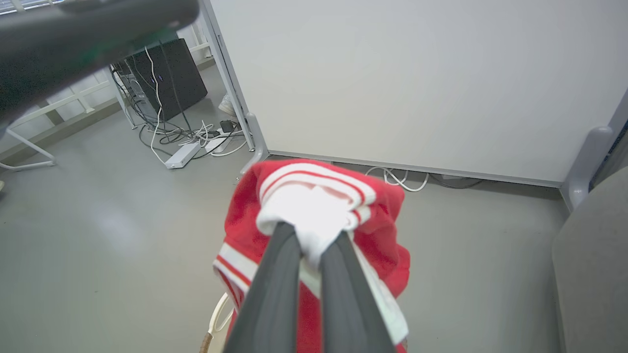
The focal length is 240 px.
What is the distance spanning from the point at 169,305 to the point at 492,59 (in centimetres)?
96.4

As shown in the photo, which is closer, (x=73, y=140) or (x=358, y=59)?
(x=358, y=59)

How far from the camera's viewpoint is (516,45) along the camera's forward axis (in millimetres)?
463

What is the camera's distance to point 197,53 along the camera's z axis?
2.935 m

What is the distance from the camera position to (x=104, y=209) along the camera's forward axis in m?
1.030

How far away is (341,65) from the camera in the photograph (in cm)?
64.7

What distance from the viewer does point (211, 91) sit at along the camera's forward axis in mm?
2208

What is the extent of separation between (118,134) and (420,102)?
211.4cm

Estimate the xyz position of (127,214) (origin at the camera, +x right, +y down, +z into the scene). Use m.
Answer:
(-0.746, 0.162, 0.964)

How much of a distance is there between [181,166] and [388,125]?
1008mm

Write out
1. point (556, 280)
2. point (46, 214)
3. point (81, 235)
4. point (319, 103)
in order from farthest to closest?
point (46, 214), point (81, 235), point (319, 103), point (556, 280)

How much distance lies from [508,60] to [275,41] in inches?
22.34

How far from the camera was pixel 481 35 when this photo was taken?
479 millimetres

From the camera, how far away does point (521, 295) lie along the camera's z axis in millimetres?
480

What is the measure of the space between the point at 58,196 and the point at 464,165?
6.099 ft

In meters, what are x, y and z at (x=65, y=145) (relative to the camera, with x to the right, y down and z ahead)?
(-1.991, -0.239, 1.877)

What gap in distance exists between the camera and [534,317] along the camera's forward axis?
17.49 inches

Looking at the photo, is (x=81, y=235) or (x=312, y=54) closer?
(x=312, y=54)

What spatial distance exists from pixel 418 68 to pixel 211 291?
766 mm

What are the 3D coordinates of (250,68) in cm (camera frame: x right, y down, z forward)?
(-19.7, -34.5, 78.2)

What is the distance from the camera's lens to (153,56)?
157.6cm

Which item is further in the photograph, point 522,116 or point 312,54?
point 312,54

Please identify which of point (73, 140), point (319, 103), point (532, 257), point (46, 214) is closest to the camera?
point (532, 257)
